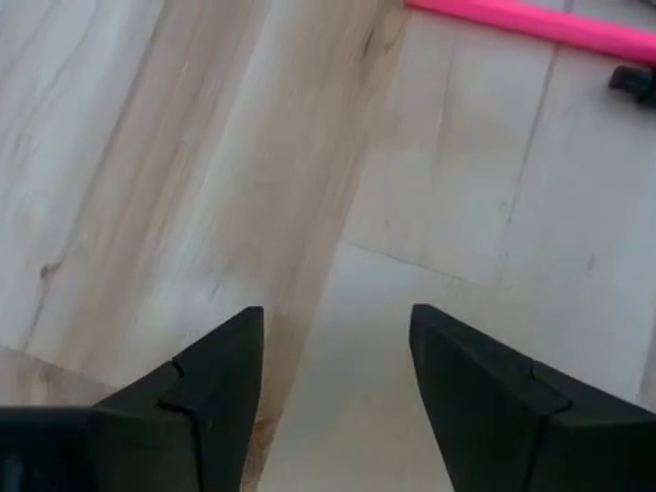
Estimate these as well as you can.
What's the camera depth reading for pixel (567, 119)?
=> 13.4 centimeters
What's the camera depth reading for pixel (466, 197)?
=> 13.0 centimeters
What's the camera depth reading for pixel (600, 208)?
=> 12.9 centimeters
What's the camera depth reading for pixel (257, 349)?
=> 9.5 centimeters
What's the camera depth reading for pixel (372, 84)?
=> 13.6 centimeters
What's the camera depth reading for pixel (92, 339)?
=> 12.2 centimeters
